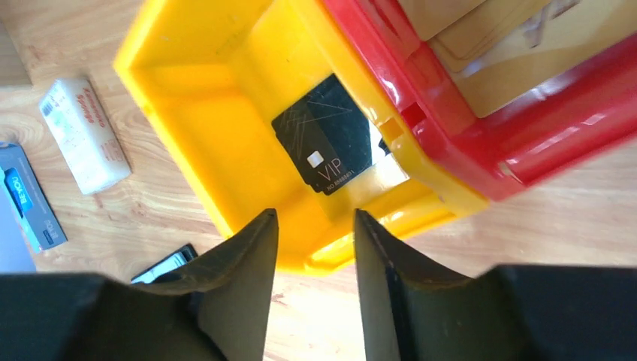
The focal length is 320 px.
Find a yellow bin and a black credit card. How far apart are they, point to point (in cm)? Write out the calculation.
Yellow bin: pixel (226, 64), depth ~ 23.1 cm
Black credit card: pixel (330, 139), depth ~ 21.5 cm
Difference in the image plane ~ 9.3 cm
Depth difference = 23.1 - 21.5 = 1.6 cm
Straight-line distance = sqrt(difference in the image plane**2 + depth difference**2) = sqrt(9.3**2 + 1.6**2) = 9.4 cm
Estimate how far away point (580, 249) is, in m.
0.166
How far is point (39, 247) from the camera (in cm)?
47.4
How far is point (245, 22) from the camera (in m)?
0.209
